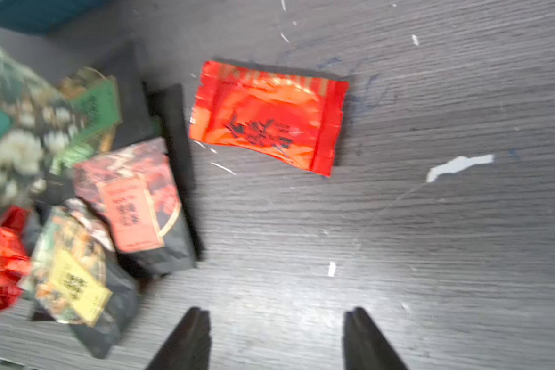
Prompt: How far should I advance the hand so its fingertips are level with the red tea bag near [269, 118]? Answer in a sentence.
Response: Ignoring sideways offset, the red tea bag near [269, 118] is ahead of the fingertips along the approach axis by 0.121 meters.

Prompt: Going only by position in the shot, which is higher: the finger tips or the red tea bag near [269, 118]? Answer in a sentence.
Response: In the shot, the red tea bag near [269, 118] appears higher than the finger tips.

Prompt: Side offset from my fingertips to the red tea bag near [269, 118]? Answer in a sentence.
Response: Measured sideways from the fingers, the position of the red tea bag near [269, 118] is 0.012 meters left.

